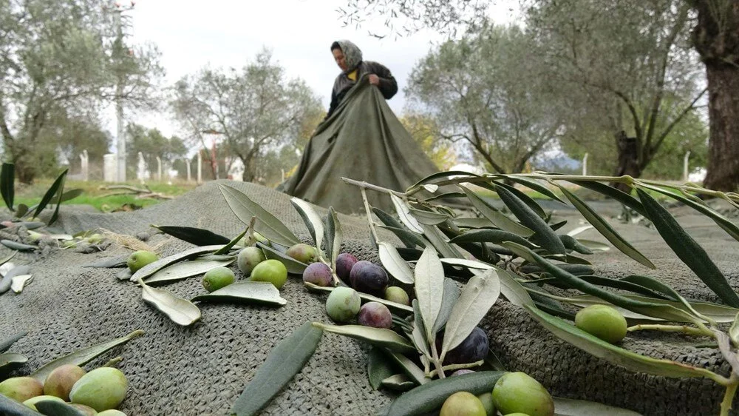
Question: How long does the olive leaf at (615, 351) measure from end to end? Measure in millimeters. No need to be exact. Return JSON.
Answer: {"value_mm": 72}

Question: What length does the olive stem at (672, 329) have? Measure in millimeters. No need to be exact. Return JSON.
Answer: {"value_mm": 32}

